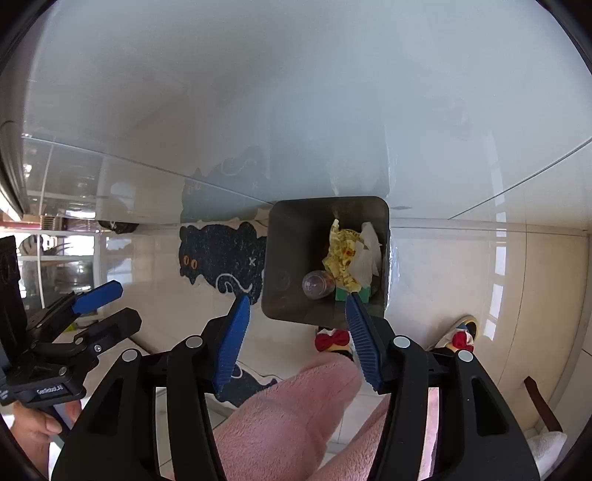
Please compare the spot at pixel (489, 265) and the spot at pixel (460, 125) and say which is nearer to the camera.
the spot at pixel (460, 125)

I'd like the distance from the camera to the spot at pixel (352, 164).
about 19.7 cm

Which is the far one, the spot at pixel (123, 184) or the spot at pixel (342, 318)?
the spot at pixel (342, 318)

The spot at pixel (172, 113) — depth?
about 9.9 cm

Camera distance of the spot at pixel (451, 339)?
about 48.9 cm

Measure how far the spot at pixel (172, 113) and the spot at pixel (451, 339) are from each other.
about 72.9 cm

